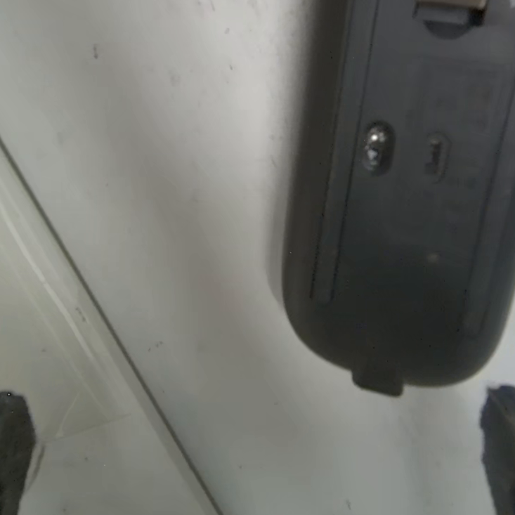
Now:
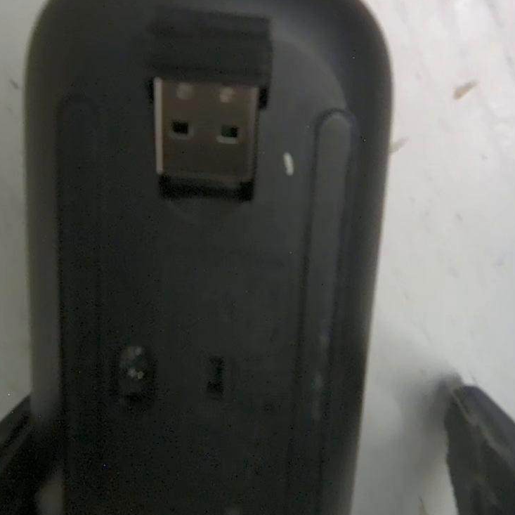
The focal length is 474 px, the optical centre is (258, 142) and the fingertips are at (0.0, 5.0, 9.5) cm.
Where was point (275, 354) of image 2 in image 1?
[482, 142]
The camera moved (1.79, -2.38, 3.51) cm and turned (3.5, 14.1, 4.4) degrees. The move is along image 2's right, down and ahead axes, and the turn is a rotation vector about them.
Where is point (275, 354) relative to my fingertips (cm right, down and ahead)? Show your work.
Same point in image 1: (482, 142)
Lens distortion: small
With the camera's turn undone = (482, 142) rotated by (-3.5, -14.1, -4.4) degrees = (352, 158)
Disparity in y = 158 - 354 = -196 px
Pixels from centre = 158 - 142 = 16 px
Depth = (focal length * move down - pixels from centre * move ahead) / disparity = (474 * (-2.38) - 16 * 3.51) / (-196) = (-1128.12 - 56.16) / (-196) = -1184.28 / (-196) = 6.0 cm
Right of the camera: about 0.2 cm
Down from the camera: about 2.5 cm
From the fingertips = (right, down, depth) - fingertips = (0.2, 2.5, 6.0) - (0.0, 5.0, 9.5) = (0.2, -2.5, -3.5) cm
Between the fingers? no
